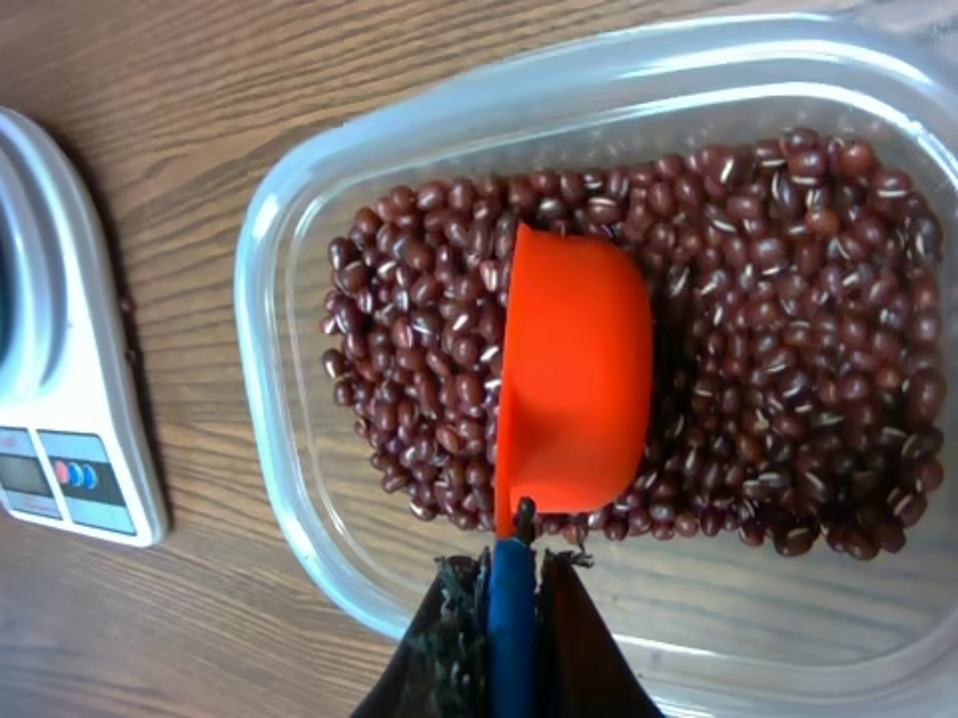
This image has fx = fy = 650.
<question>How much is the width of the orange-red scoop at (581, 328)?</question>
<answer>~0.03 m</answer>
